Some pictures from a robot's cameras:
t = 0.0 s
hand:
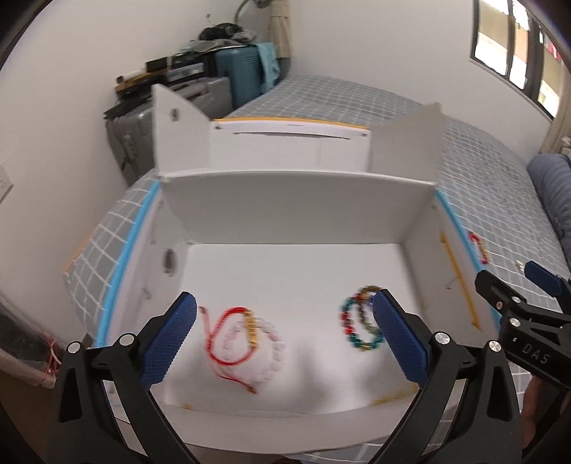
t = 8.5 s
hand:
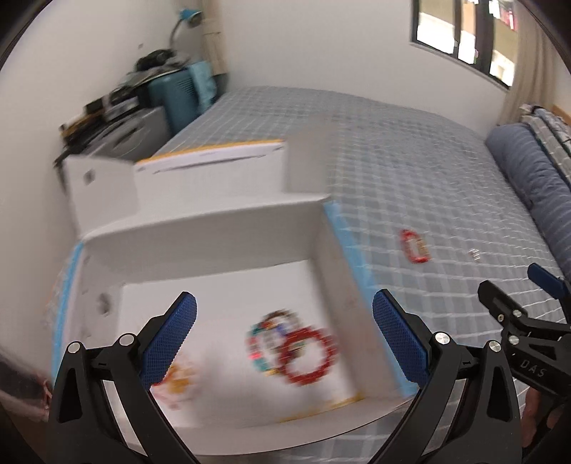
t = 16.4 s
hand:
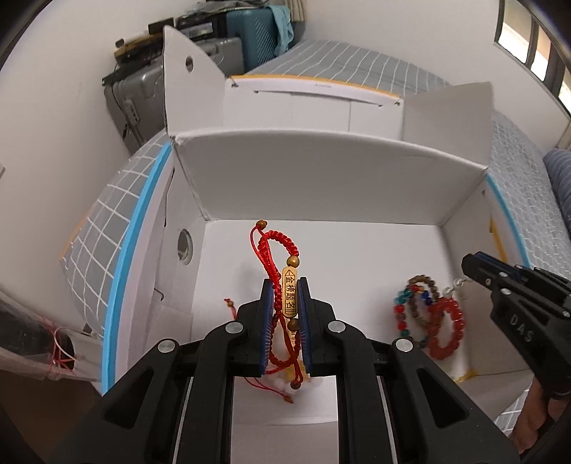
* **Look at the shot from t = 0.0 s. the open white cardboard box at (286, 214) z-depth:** 0.260 m
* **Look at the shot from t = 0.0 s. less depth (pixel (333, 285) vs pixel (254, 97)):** Pixel (333, 285)
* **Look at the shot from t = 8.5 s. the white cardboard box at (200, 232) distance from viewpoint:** 0.249 m
